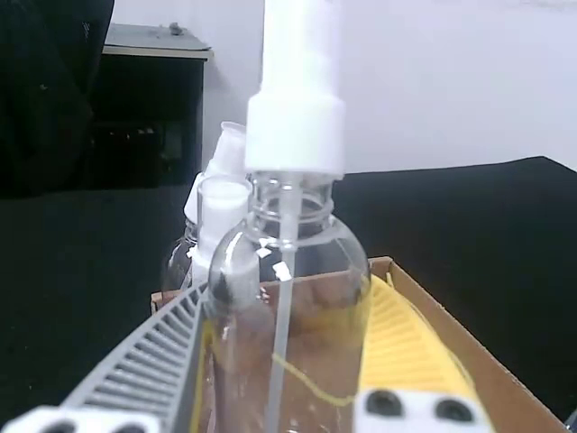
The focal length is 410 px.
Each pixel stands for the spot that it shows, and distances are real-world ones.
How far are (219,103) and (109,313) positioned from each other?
1.417 metres

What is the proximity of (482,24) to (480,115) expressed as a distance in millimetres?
168

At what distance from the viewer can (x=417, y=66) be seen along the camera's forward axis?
92.2cm

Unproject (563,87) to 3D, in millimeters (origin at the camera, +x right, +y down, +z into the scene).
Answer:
(474, -207, 682)

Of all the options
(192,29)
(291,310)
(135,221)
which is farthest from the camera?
(192,29)

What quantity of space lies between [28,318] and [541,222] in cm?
49.8

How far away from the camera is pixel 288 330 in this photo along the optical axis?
0.097 metres

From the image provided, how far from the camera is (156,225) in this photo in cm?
36.7

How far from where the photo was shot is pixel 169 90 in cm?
135.6

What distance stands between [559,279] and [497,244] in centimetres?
6.0

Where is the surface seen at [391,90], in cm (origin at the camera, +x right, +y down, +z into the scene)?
(27.6, -29.3, 99.8)

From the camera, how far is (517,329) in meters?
0.305

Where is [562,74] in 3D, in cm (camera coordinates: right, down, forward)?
(47.1, -22.7, 67.9)

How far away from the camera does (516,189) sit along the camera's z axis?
20.99 inches

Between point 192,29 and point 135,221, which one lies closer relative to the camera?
point 135,221

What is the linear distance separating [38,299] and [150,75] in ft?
3.763

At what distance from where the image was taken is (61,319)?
0.264 metres

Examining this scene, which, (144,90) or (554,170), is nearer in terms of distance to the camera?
(554,170)

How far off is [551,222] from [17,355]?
51.6 cm

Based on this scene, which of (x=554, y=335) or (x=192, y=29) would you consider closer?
(x=554, y=335)

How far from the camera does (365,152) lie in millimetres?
1108

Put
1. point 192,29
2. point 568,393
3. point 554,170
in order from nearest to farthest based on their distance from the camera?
point 568,393
point 554,170
point 192,29

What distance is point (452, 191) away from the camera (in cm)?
50.7
